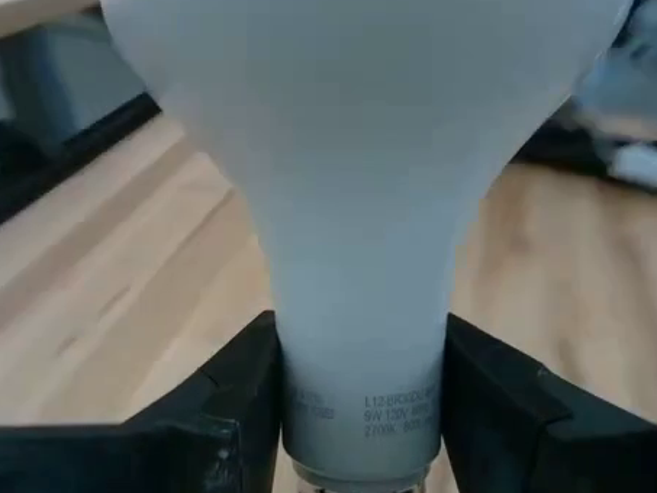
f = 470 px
> Does point <414, 390> appear closer to the camera than point <102, 403> in this picture?
Yes.
> Let me know the depth of point <213, 432>.
I'd say 2 inches.
> What is the direct line distance between point <493, 51> and point <414, 390>?
Somewhere around 2 inches.
> If I'm looking through this camera, how far away is point <544, 186>?
18 inches or so.
> Point <453, 434>: less than 1.4 inches from camera?
No.
